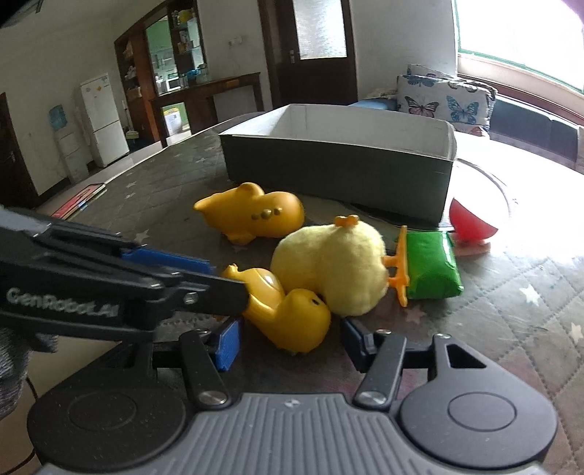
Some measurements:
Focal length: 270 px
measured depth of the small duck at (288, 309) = 5 in
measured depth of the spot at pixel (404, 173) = 9 in
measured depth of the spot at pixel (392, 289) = 8 in
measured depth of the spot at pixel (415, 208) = 10 in
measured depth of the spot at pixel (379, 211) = 11 in
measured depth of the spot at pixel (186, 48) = 98 in
